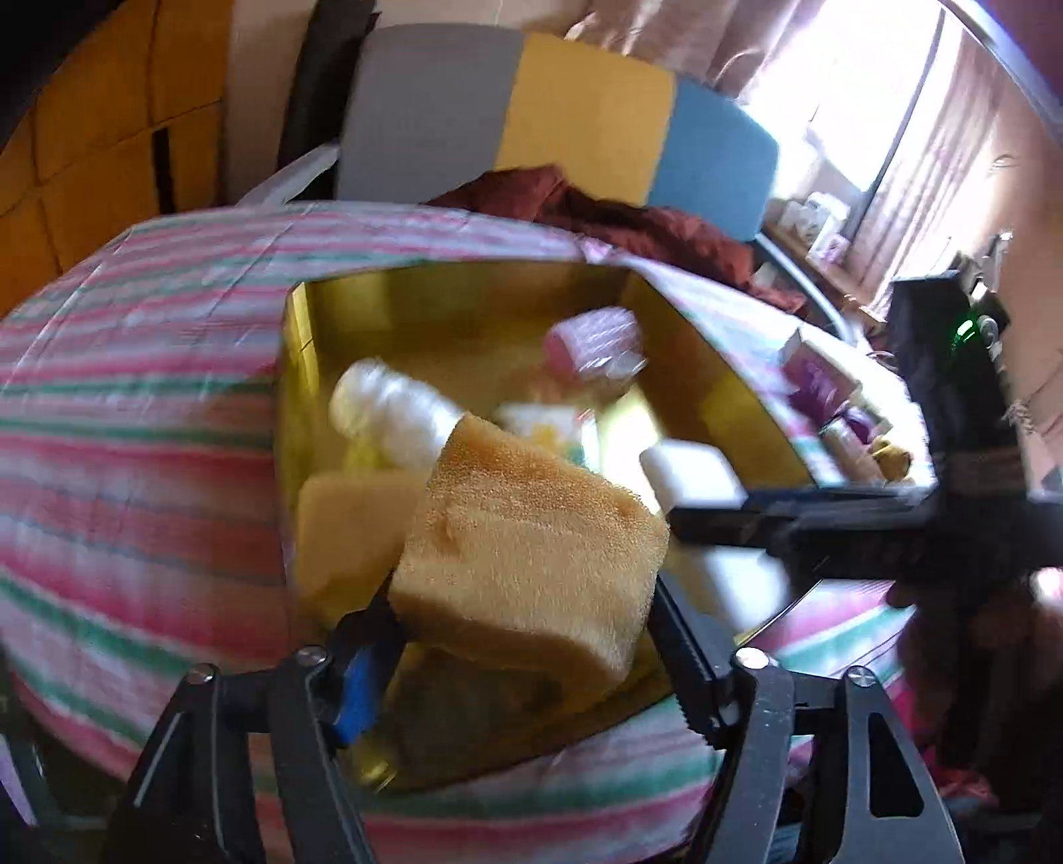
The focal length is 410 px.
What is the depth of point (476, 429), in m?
0.112
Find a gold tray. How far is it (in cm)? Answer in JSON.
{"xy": [466, 328], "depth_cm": 28.8}
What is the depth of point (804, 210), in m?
0.983
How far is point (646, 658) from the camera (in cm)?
17.4
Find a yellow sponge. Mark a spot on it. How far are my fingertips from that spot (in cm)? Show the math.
Where the fingertips would meet: pixel (528, 570), depth ≈ 13.1 cm
Yellow sponge: pixel (529, 565), depth ≈ 9.7 cm
Forward = object depth - fingertip depth = 9.7 - 13.1 = -3.4 cm
Right of the fingertips ≈ 0.0 cm
Down from the fingertips ≈ -1.0 cm
Straight-line distance = √(forward² + right² + down²) = √((-3.4)² + 0.0² + (-1.0)²) = 3.5 cm
